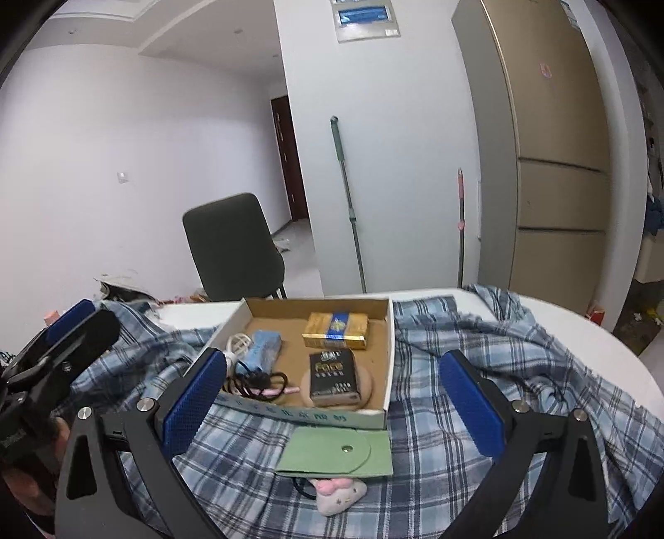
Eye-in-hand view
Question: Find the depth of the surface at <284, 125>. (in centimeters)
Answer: The camera is 352.2 centimeters from the surface at <284, 125>.

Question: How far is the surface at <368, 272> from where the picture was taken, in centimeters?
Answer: The depth is 148.1 centimeters.

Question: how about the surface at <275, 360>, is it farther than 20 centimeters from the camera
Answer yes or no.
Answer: yes

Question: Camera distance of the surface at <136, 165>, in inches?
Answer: Looks like 53.9 inches.

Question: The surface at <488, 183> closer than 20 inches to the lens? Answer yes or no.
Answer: no

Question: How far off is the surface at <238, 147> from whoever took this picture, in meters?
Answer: 2.685 meters.

